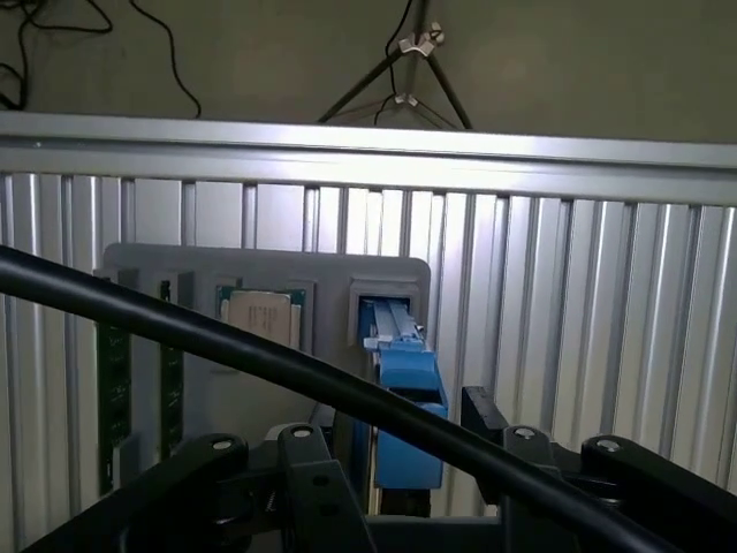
**Question:** camera to pixel (545,375) distance pls
Use cm. Return JSON.
**Answer:** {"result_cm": 29.5}

**Question:** camera to pixel (632,431) distance pls
Use cm. Return JSON.
**Answer:** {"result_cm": 29.7}

**Question:** camera to pixel (343,317) distance pls
Use cm. Return JSON.
**Answer:** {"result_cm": 28.3}

